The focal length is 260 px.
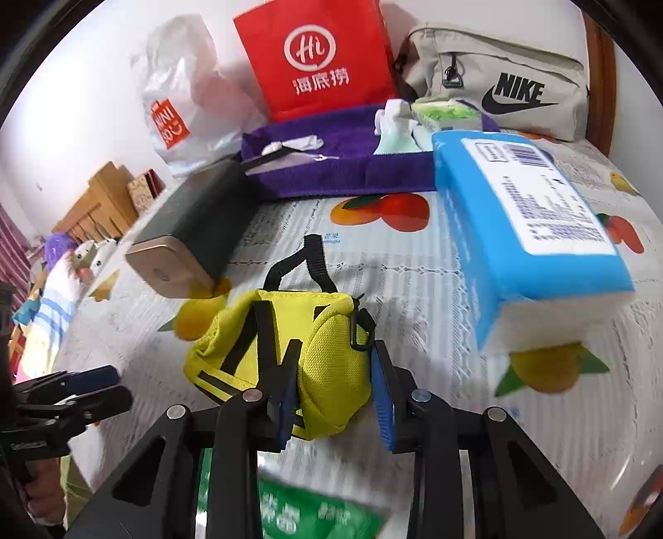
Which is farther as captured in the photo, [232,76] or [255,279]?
[232,76]

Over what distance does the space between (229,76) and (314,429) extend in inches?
24.99

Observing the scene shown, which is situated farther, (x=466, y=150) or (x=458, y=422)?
(x=466, y=150)

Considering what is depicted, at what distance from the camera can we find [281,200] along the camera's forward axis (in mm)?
253

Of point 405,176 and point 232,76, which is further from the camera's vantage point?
point 232,76

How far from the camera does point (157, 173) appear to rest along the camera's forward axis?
64.4cm

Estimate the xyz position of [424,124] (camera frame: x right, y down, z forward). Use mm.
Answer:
(90, -162, 214)

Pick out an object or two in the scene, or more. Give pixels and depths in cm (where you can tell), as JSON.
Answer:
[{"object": "beige Nike pouch", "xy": [497, 83]}, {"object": "blue tissue pack", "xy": [526, 207], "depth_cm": 9.4}, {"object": "purple fabric tray", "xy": [344, 174], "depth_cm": 21.2}, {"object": "yellow fabric pouch", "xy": [319, 357], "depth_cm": 10.3}, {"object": "fruit-print tablecloth", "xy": [414, 270], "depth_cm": 16.1}, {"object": "red bag", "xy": [323, 58]}]

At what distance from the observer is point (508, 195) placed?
0.102 m

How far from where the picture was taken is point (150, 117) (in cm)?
32.1

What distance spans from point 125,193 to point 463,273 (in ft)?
3.452

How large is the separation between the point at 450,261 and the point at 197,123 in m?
0.445

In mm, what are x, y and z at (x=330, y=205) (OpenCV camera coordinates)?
(-6, -70, 226)

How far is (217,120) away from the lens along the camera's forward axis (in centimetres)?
34.3

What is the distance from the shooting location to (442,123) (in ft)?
0.614

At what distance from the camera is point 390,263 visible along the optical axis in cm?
16.9

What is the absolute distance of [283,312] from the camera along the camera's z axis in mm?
144

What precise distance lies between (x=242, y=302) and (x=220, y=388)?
54 millimetres
